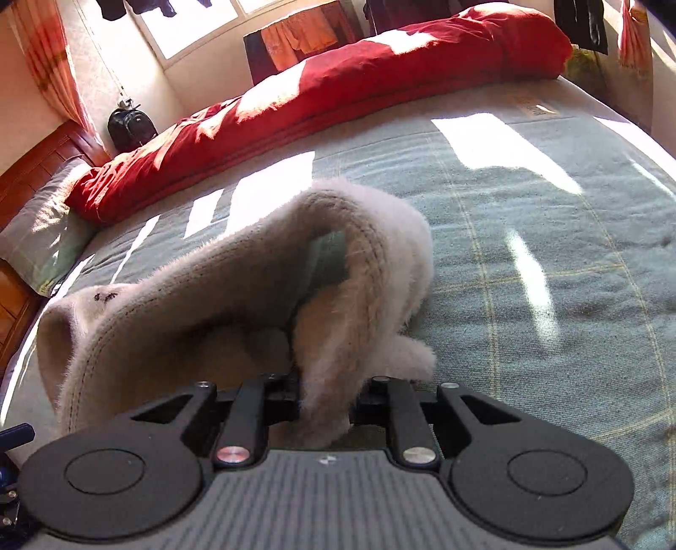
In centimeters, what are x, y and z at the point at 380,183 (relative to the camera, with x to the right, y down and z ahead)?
(7.4, -14.9, 41.6)

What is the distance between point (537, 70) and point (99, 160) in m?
1.887

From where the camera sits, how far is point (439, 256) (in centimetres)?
29.0

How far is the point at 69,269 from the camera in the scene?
938mm

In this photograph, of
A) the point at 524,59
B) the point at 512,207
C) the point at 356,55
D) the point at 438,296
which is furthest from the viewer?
the point at 356,55

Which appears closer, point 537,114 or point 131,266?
point 537,114

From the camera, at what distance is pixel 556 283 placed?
0.728ft

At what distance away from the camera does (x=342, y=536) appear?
37 mm

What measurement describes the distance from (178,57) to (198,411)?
2.807m

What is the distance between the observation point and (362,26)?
1.336 m

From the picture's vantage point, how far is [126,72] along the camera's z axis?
1507mm

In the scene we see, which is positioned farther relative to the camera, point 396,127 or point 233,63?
point 233,63

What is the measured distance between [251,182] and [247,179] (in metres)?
0.036

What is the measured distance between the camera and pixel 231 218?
1.764 ft

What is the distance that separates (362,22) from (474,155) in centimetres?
166.2

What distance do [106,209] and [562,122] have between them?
1345 mm

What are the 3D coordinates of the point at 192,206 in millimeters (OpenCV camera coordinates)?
(-322, -202, 686)

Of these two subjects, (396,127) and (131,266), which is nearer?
(396,127)

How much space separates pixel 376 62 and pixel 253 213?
0.448m

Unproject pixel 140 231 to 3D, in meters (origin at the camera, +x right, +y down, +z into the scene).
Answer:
(-0.510, -0.164, 0.740)

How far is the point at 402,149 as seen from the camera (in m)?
0.463

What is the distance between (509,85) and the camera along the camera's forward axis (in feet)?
1.736

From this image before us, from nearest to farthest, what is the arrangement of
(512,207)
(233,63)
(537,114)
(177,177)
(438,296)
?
1. (438,296)
2. (512,207)
3. (537,114)
4. (177,177)
5. (233,63)
